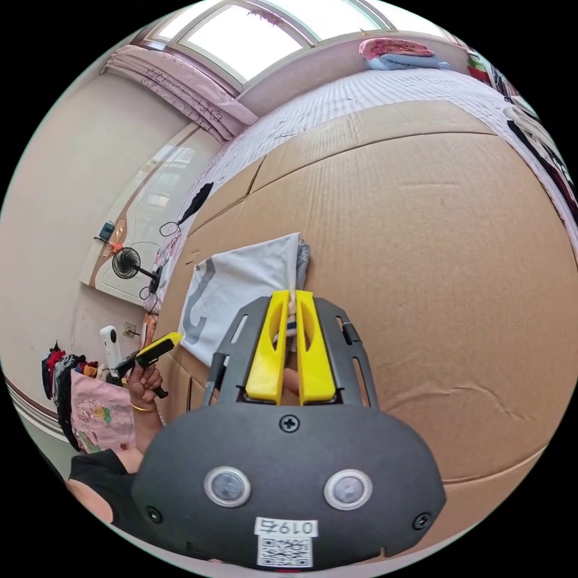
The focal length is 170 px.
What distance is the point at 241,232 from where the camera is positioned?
420mm

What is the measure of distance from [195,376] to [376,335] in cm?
39.7

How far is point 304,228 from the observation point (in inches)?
11.01

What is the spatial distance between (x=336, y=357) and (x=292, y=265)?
172 millimetres

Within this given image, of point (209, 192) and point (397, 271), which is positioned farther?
point (209, 192)

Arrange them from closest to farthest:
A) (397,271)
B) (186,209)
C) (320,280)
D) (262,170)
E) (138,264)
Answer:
(397,271) < (320,280) < (262,170) < (138,264) < (186,209)

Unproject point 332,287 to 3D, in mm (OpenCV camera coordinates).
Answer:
(55, -8, 214)

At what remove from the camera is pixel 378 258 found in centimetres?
18.7

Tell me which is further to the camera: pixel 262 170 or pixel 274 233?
pixel 262 170

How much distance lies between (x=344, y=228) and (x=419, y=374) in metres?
0.208

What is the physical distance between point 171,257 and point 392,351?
4.007ft

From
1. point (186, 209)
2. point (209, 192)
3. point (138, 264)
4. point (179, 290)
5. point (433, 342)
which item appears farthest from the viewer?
point (186, 209)

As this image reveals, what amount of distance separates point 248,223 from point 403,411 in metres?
0.474

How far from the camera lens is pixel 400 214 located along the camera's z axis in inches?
7.21

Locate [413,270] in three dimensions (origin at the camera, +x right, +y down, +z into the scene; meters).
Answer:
(0.137, -0.026, 0.158)

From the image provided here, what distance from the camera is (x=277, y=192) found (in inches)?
15.10

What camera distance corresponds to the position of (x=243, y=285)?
0.280m

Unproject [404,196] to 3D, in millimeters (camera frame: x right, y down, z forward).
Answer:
(163, -138, 185)

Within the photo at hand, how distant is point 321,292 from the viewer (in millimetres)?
221

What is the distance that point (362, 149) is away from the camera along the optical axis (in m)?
0.261

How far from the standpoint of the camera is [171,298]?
644 millimetres

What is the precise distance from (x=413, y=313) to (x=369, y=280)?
6.3 centimetres

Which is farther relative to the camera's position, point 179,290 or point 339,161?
point 179,290
